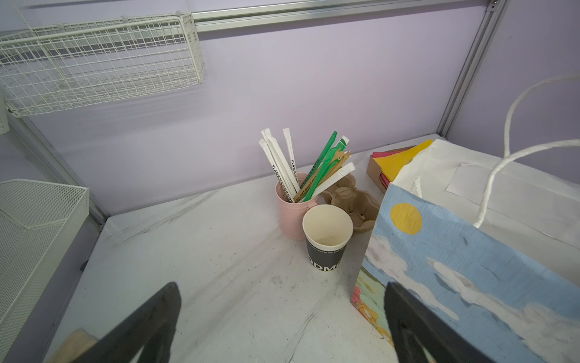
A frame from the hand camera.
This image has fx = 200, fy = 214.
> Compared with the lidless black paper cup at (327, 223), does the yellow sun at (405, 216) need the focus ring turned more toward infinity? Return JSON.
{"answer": "no"}
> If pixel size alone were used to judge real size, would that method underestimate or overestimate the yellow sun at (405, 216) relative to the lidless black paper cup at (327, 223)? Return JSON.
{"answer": "overestimate"}
